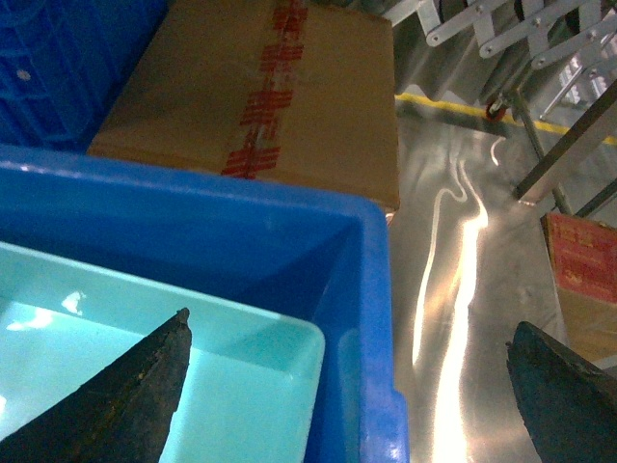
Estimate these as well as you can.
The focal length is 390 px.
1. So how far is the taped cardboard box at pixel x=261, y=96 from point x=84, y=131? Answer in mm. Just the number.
231
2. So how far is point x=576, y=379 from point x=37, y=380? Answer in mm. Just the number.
364
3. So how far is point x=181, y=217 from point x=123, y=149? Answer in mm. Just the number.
272
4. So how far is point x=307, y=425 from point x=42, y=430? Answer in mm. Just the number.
198
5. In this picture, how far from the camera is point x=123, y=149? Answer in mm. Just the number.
456
